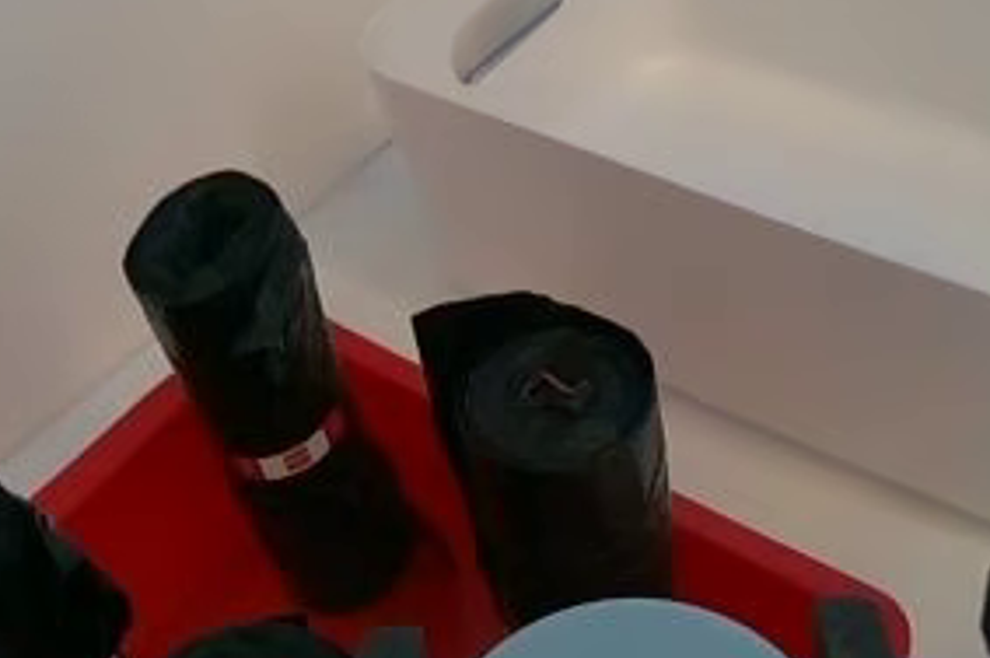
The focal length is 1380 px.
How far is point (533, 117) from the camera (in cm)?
60.6
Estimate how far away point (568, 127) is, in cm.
62.4
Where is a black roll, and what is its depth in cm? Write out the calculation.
Position in the image: (540, 390)
Edges: (457, 469), (659, 427)
Size in pixels = sqrt((659 - 457)^2 + (469 - 427)^2) = 206 px
Real size: about 4.6 cm
Depth = focal length * real size / size in pixels = 1380 * 4.6 / 206 = 30.8 cm
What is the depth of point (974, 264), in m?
0.55
